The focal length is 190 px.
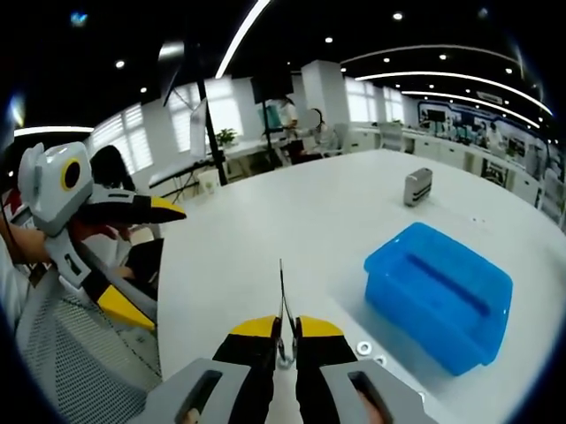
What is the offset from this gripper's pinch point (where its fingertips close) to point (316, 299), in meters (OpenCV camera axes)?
(0.031, 0.021, 0.075)

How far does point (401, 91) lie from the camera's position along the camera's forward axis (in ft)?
13.33

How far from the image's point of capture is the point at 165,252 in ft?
1.08

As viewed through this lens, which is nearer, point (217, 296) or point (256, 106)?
point (217, 296)

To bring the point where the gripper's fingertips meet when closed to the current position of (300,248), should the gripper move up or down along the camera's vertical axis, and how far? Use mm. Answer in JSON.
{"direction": "up", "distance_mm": 27}

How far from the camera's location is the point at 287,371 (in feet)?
0.43

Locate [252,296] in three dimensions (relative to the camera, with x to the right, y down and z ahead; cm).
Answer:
(-4.0, 8.6, 21.7)

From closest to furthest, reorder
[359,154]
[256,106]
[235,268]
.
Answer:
[235,268] → [359,154] → [256,106]

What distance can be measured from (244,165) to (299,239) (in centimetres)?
264.2

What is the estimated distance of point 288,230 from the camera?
1.096ft

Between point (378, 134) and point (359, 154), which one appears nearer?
point (359, 154)

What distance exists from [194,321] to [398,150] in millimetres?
3060

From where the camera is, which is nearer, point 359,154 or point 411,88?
point 359,154

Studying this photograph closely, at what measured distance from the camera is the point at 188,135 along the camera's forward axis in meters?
3.50

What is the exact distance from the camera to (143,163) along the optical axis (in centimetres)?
322.5

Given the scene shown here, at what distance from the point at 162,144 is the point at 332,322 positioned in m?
4.64

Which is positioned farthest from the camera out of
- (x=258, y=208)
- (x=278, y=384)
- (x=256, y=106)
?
(x=256, y=106)

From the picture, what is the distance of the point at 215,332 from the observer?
174 millimetres

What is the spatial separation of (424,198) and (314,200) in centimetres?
27.7

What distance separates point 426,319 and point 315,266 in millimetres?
161

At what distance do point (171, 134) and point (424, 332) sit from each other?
4709mm

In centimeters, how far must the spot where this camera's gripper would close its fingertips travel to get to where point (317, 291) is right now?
9.3

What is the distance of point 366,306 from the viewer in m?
0.18

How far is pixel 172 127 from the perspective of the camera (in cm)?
324.1

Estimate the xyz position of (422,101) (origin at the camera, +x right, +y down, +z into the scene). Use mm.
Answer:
(4435, -4053, 3781)

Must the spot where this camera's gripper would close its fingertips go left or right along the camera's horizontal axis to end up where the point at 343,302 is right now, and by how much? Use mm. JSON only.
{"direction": "right", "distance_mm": 61}

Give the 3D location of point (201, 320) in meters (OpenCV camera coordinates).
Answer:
(-0.101, 0.113, 0.189)
